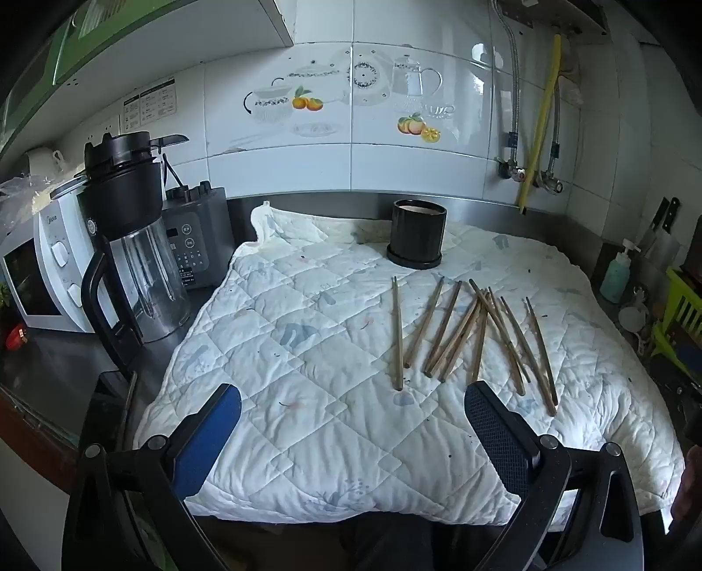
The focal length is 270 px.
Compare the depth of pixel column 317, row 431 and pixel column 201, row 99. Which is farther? pixel column 201, row 99
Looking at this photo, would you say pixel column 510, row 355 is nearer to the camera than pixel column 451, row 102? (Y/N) Y
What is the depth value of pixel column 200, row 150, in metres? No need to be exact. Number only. 0.48
